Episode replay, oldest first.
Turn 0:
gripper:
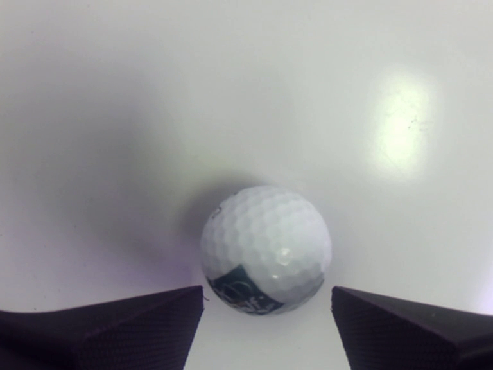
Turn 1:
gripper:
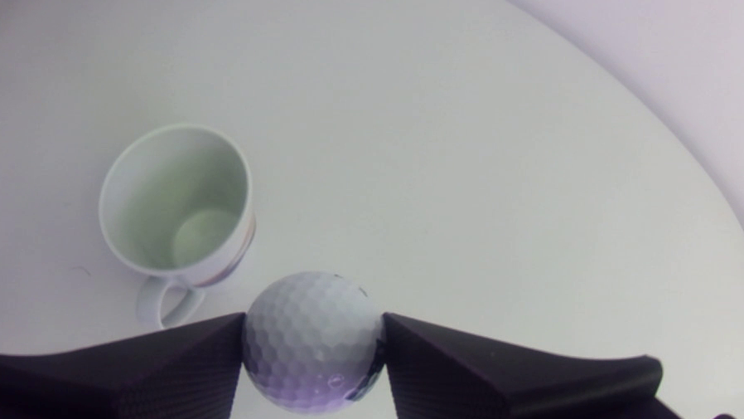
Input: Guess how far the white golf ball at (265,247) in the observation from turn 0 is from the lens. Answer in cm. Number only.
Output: 9.5
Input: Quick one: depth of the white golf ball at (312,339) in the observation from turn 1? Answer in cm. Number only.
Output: 11.8
